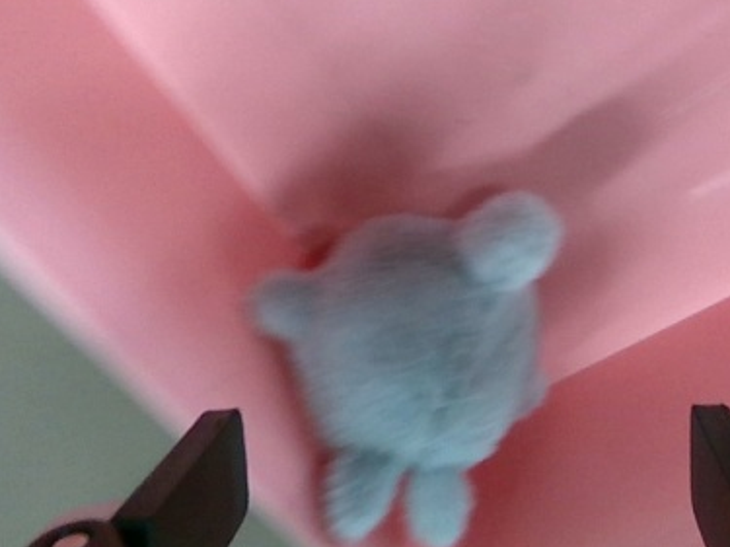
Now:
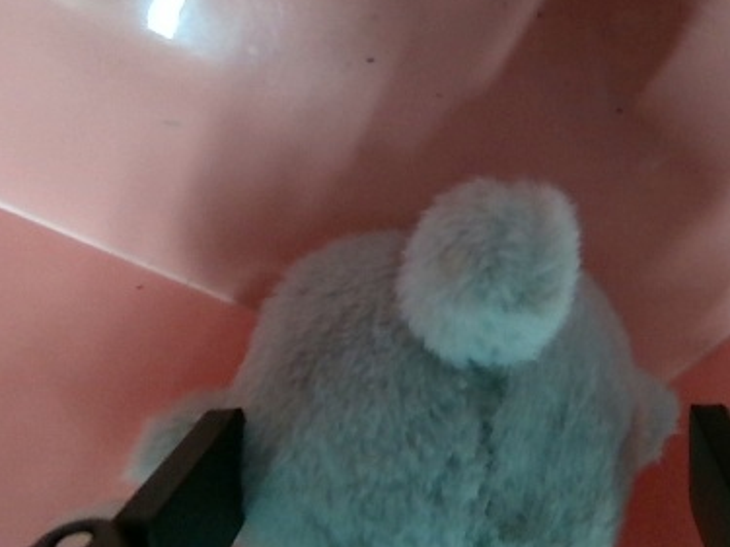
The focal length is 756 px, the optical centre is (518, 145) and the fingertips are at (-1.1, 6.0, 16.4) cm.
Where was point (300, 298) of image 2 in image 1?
[384, 230]
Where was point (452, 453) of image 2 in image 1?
[457, 327]
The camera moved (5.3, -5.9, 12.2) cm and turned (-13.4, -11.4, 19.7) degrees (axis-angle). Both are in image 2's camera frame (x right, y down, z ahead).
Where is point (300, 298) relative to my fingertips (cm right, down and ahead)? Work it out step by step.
In image 1: (384, 230)
Lens distortion: small
With the camera's turn undone = (384, 230) rotated by (13.4, 11.4, -19.7) degrees = (539, 69)
Shift in x = 539 - 300 = 239 px
Pixels from centre = 539 - 518 = 21 px
Depth = (focal length × move right - pixels from centre × move ahead) / shift = (756 × 5.3 - 21 × 12.2) / 239 = (4006.8 - 256.2) / 239 = 3750.6 / 239 = 15.7 cm
Right of the camera = (x - centre x) × depth / focal length = (300 - 518) × 15.7 / 756 = -4.5 cm
Down from the camera = (y - centre y) × depth / focal length = (298 - 145) × 15.7 / 756 = 3.2 cm
Offset = (right, down, depth) - fingertips = (-4.5, 3.2, 15.7) - (-1.1, 6.0, 16.4) = (-3.4, -2.8, -0.7) cm
If I closed now, would that point be between the fingertips? no
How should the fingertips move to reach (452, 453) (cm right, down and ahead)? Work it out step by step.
In image 1: (457, 327)
Lens distortion: small
With the camera's turn undone = (457, 327) rotated by (13.4, 11.4, -19.7) degrees = (639, 135)
Shift in y = 135 - 453 = -318 px
Pixels from centre = 135 - 145 = -10 px
Depth = (focal length × move down - pixels from centre × move ahead) / shift = (756 × (-5.9) - (-10) × 12.2) / (-318) = (-4460.4 - (-122)) / (-318) = -4338.4 / (-318) = 13.6 cm
Right of the camera = (x - centre x) × depth / focal length = (452 - 518) × 13.6 / 756 = -1.2 cm
Down from the camera = (y - centre y) × depth / focal length = (453 - 145) × 13.6 / 756 = 5.5 cm
Offset = (right, down, depth) - fingertips = (-1.2, 5.5, 13.6) - (-1.1, 6.0, 16.4) = (-0.1, -0.5, -2.8) cm
If I closed now, would that point be between the fingertips? maybe
